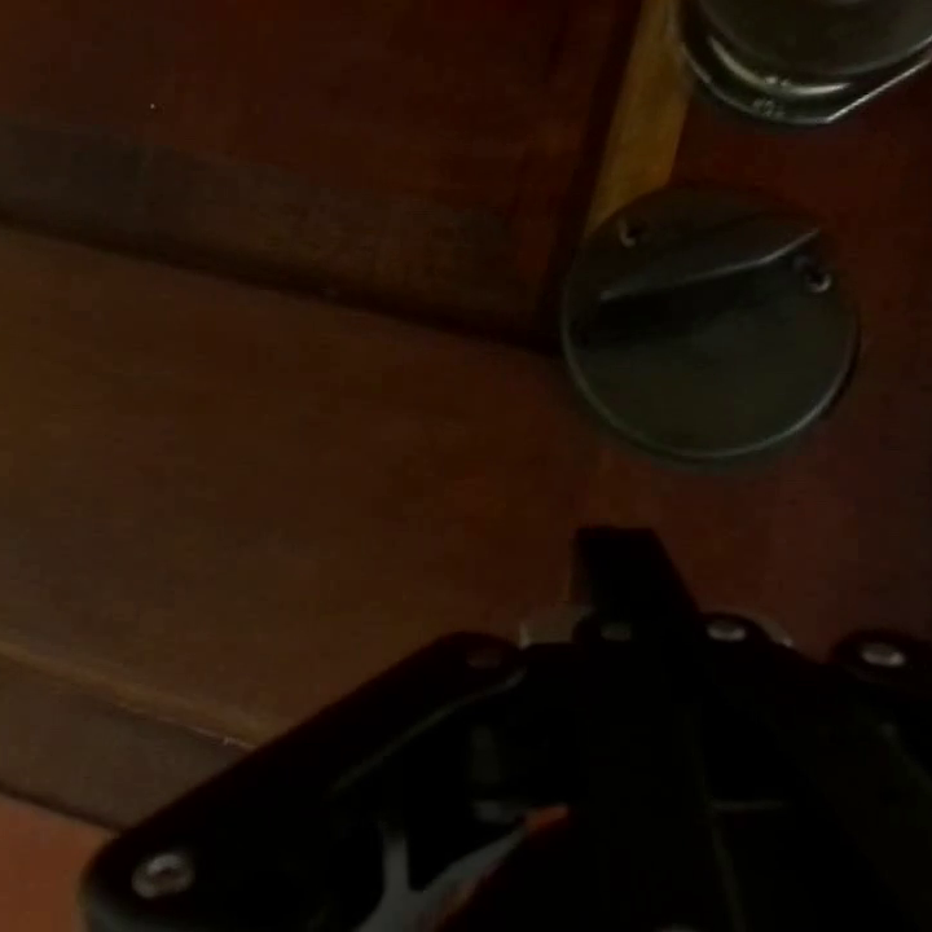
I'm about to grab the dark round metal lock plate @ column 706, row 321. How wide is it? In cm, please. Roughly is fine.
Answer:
6
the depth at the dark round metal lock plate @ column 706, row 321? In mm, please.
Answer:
199
